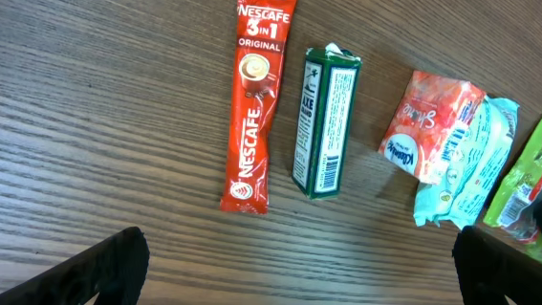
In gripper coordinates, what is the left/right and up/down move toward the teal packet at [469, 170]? Right by 0.140 m / down by 0.069 m
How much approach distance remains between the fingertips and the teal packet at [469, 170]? Approx. 0.147 m
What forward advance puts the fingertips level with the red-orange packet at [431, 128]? Approx. 0.123 m
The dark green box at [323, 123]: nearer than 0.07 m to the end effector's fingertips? No
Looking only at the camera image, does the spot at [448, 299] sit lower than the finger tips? Yes
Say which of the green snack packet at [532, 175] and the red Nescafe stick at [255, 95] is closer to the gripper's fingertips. The red Nescafe stick
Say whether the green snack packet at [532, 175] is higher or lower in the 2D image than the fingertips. Higher
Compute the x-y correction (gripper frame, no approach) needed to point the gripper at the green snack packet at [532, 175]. Right by 0.245 m / down by 0.111 m
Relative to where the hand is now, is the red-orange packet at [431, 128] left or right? Right
